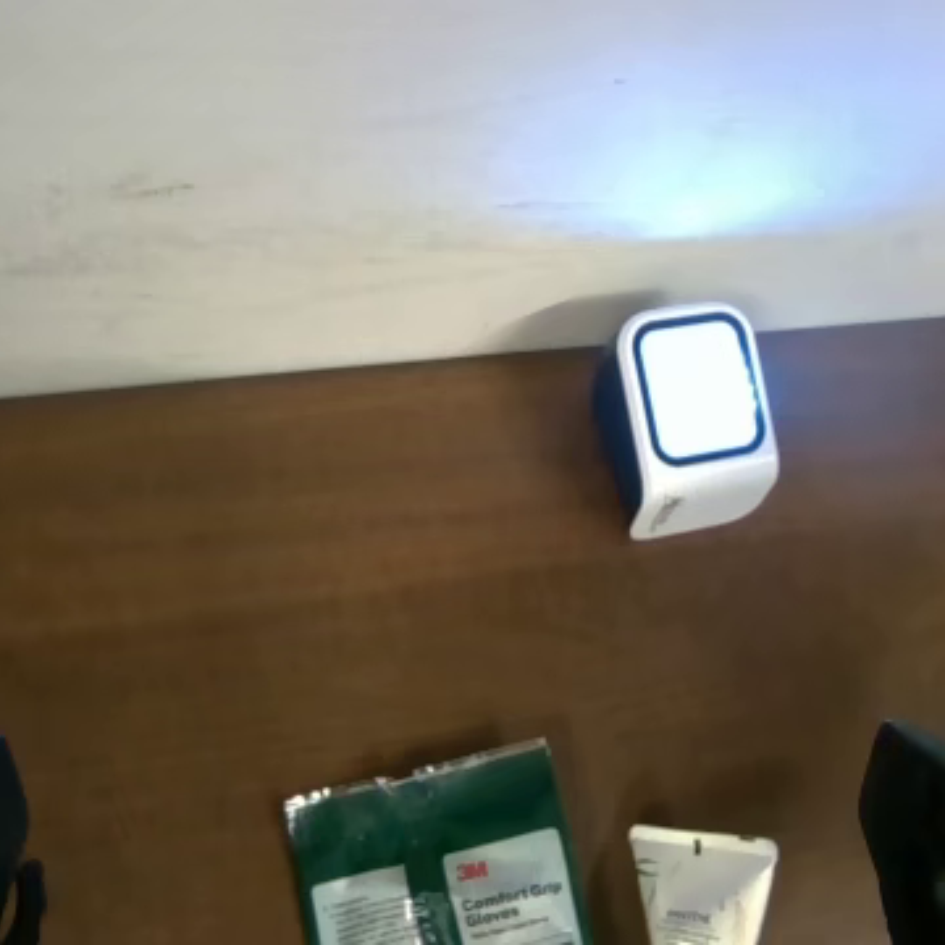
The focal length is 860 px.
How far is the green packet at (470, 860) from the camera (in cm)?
44.1
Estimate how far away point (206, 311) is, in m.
0.481
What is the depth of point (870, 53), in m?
0.381
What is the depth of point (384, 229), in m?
0.441
